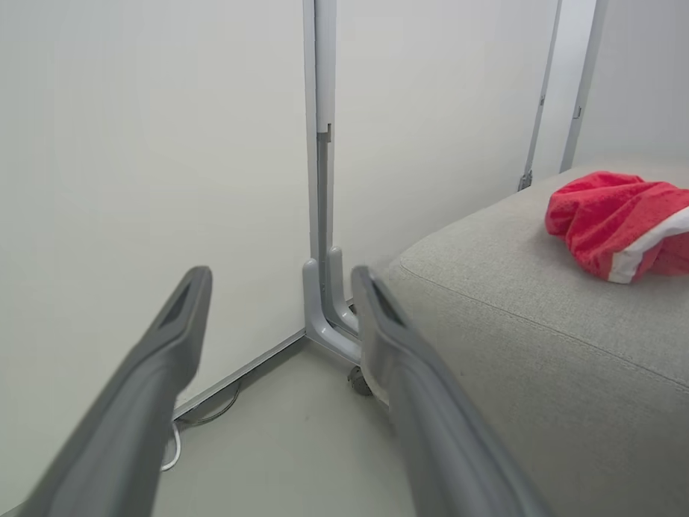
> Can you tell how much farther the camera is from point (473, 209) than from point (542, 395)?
35.9 inches.
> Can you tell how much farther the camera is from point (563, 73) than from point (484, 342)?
36.7 inches.
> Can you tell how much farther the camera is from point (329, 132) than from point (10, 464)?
11.1 inches.
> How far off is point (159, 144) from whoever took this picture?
18.1 inches.
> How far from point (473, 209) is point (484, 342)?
37.5 inches.
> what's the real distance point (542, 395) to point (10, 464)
26.1 inches.
